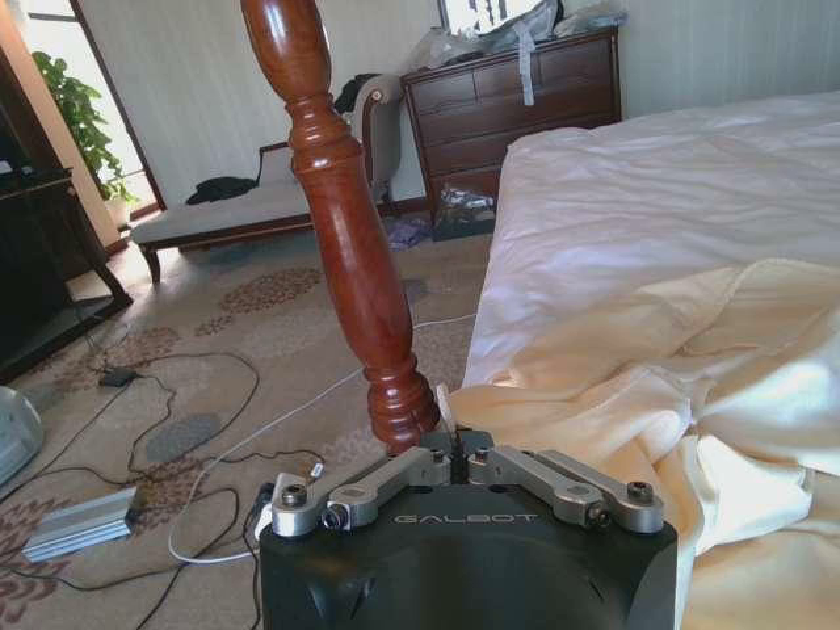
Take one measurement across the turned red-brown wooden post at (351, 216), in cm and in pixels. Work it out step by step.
Physical size ≈ 7.8 cm
Endpoints: (314, 228), (375, 209)
Size in the image = √((375 − 314)² + (228 − 209)²) = 64 px
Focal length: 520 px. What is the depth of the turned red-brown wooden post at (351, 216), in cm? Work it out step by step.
Distance from the camera = focal length × physical size ÷ size in the image = 520 × 7.8 ÷ 64 = 63.4 cm
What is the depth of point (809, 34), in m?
2.920
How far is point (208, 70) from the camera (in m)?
3.525
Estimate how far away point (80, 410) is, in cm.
203.5
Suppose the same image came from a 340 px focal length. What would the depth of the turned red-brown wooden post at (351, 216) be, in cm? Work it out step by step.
Distance from the camera = focal length × physical size ÷ size in the image = 340 × 7.8 ÷ 64 = 41.4 cm
